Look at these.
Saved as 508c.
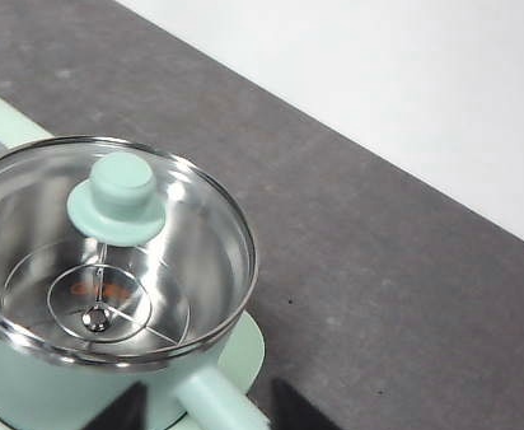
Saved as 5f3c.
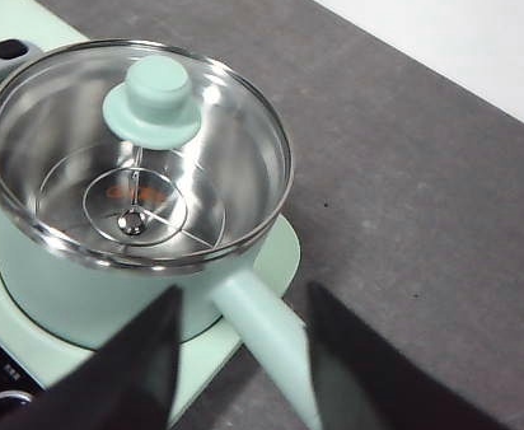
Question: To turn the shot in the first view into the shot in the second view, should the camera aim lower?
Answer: yes

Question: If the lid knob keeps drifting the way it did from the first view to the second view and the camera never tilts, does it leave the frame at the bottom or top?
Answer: top

